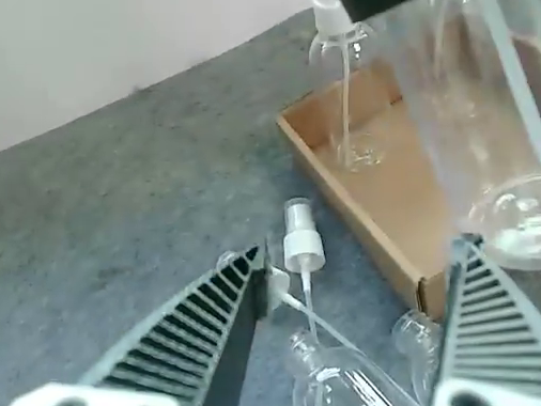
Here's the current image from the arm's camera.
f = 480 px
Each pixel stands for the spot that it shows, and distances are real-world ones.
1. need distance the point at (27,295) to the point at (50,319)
3.4 centimeters
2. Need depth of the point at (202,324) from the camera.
10.3 centimeters
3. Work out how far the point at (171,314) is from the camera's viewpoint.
10.4 centimeters
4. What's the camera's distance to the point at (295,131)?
32.5 centimeters
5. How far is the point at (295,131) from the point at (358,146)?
4.4 centimeters
